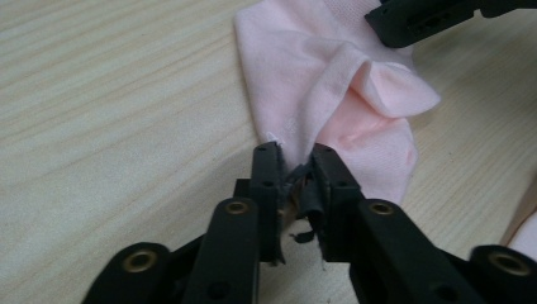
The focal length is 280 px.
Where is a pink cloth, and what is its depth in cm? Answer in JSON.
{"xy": [336, 86], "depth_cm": 9.8}
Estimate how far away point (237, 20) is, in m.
0.132
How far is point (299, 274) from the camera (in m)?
0.103
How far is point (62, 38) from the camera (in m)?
0.119
